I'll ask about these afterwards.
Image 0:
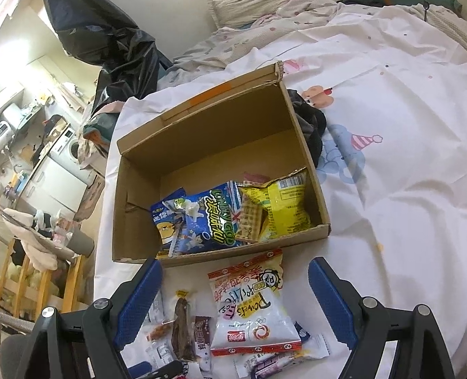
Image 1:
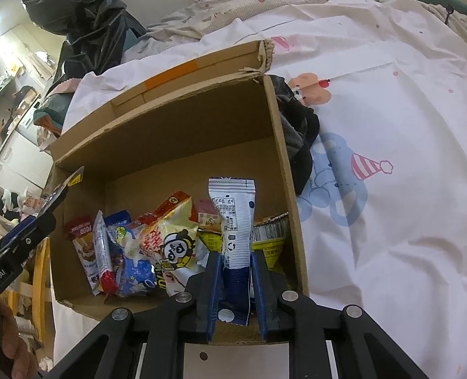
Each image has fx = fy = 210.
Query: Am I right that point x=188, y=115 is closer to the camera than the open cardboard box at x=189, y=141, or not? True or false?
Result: true
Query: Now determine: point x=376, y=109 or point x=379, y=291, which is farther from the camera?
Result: point x=376, y=109
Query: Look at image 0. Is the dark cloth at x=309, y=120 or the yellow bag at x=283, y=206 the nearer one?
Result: the yellow bag
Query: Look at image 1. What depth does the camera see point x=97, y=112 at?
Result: 29.7cm
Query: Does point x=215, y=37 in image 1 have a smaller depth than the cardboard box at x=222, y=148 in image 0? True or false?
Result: false
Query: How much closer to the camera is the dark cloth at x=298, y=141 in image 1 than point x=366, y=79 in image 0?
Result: 10.5cm
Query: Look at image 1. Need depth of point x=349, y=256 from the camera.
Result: 17.6cm
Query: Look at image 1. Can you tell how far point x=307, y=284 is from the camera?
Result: 10.3cm
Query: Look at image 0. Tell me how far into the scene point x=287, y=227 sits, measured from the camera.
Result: 22.1cm
